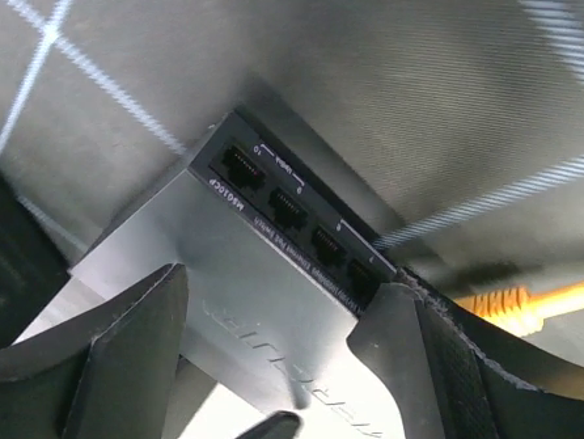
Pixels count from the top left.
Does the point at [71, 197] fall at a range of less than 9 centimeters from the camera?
No
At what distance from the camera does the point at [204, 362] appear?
20.6 centimeters
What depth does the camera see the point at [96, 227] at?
21.6 centimeters
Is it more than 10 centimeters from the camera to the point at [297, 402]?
Yes
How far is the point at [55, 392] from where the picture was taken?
6.7 centimeters
